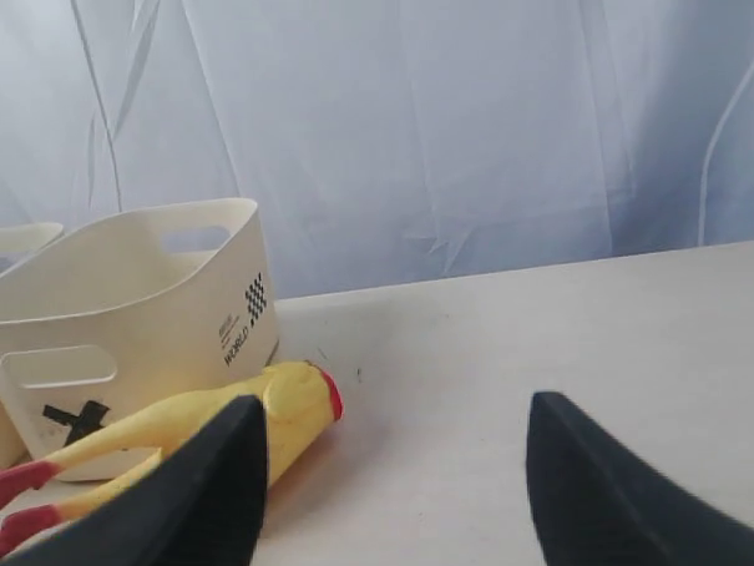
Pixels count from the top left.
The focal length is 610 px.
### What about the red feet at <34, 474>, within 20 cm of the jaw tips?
No.

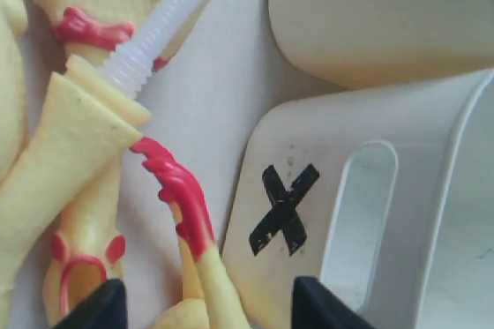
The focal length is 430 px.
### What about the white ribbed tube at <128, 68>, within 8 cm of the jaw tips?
No.

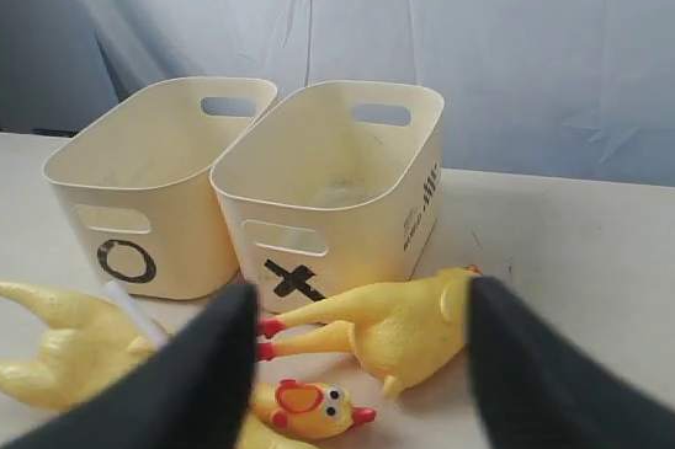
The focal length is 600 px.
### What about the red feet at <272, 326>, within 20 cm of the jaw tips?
No.

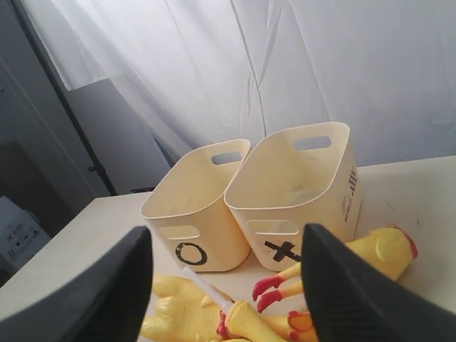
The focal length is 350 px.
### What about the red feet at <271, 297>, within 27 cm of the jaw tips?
No.

